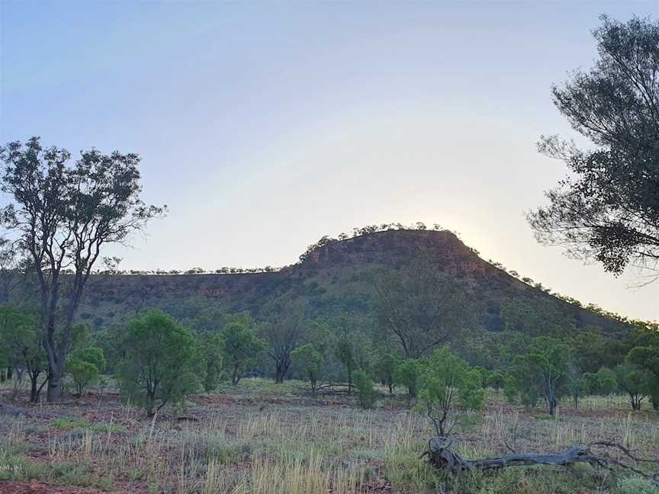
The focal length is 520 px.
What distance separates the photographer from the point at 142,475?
8.05 m

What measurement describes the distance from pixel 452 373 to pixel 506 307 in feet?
181

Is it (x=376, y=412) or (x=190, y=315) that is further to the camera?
(x=190, y=315)

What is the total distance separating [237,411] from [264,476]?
1328 centimetres

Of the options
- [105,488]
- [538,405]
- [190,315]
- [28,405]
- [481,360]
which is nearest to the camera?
[105,488]

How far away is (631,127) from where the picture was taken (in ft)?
39.2

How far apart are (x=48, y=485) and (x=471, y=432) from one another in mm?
10623

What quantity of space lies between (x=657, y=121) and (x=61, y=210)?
2075 cm

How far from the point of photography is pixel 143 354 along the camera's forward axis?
17281 mm

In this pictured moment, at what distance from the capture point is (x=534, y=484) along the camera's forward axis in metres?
7.64

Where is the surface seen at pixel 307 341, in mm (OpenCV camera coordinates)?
(-1777, 7764, 42406)

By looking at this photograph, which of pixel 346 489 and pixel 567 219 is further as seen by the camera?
pixel 567 219

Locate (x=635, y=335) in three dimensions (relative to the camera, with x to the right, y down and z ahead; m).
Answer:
(23.78, 6.84, 40.28)

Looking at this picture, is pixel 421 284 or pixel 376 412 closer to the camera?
pixel 376 412

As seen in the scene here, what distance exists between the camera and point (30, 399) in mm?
21047

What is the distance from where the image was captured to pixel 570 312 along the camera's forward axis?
75.1m

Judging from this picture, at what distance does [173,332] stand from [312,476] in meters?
11.3

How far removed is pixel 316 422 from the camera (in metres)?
15.1

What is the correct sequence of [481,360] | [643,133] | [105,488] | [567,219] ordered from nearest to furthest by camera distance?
[105,488] < [643,133] < [567,219] < [481,360]

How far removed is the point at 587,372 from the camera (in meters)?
38.1

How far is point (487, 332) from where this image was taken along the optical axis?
203 feet

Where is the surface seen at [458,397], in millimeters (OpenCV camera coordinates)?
(3433, 4000, 13773)

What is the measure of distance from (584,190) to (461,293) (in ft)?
88.6
